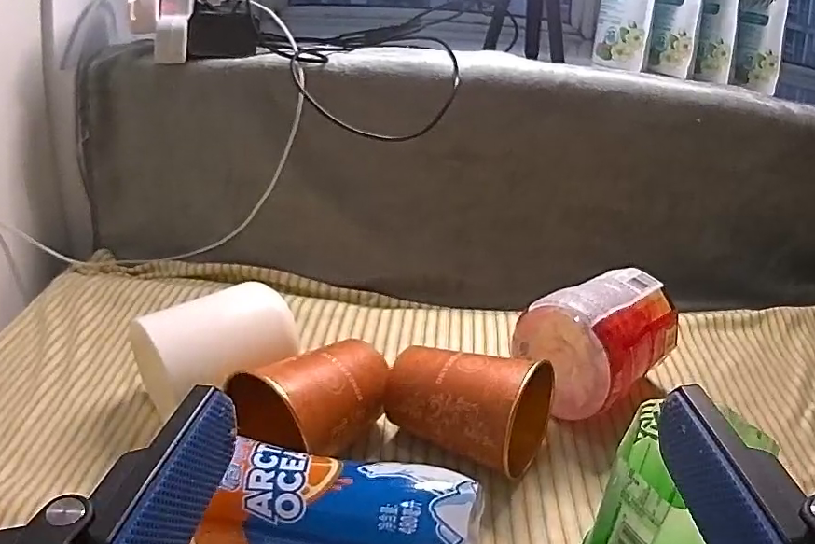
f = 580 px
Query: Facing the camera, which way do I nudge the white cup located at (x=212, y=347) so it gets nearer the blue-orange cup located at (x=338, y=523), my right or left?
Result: Left.
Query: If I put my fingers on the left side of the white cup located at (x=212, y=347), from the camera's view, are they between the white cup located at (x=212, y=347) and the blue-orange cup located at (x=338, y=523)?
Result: No.
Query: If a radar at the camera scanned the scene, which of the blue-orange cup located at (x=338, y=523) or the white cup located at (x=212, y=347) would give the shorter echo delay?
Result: The blue-orange cup.
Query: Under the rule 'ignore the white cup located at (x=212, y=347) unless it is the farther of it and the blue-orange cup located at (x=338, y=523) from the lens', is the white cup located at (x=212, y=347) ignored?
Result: No.
